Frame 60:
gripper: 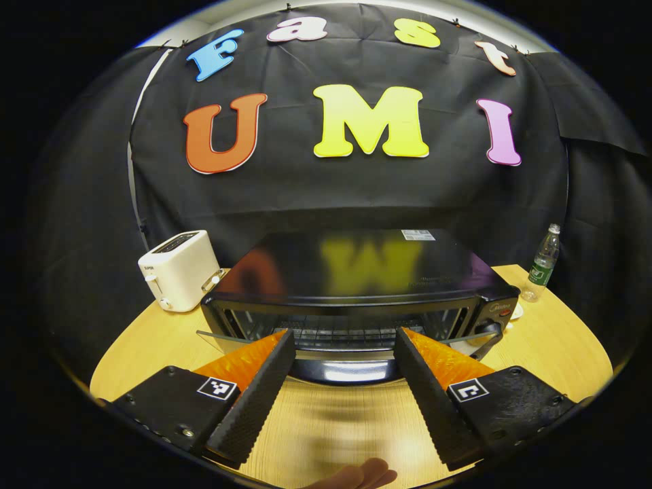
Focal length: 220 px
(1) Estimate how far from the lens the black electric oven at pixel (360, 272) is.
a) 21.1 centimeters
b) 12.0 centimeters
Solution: a
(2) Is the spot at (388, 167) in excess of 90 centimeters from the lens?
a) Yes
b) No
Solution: b
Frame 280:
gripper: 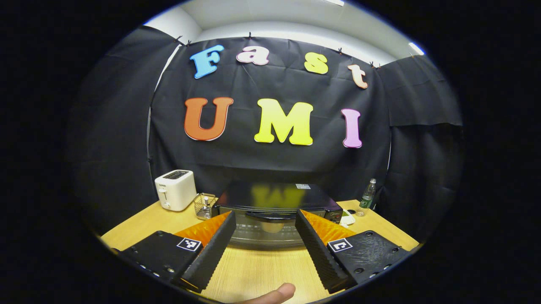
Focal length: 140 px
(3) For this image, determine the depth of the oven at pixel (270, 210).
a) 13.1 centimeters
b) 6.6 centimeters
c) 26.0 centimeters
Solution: c
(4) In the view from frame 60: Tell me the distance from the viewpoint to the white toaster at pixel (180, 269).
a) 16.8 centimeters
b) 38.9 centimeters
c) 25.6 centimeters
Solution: b
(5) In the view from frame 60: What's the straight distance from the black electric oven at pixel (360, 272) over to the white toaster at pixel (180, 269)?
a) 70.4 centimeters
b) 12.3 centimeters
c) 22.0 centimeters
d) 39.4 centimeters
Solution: d
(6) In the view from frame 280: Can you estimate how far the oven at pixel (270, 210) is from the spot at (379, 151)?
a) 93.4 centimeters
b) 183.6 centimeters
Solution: a
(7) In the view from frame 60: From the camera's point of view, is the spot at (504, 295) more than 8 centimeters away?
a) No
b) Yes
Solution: b
